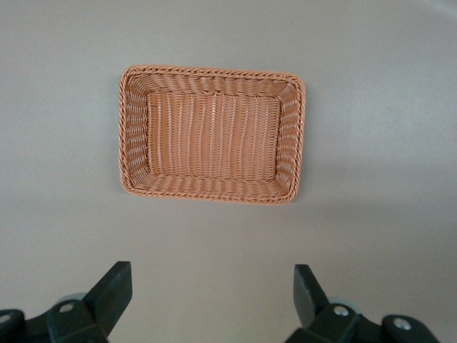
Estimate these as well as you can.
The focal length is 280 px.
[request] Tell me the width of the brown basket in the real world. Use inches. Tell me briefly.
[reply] Close to 9.6 inches.
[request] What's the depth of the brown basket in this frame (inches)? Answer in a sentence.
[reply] It's 22.7 inches away.
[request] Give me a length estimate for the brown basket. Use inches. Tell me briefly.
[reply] 13.5 inches.
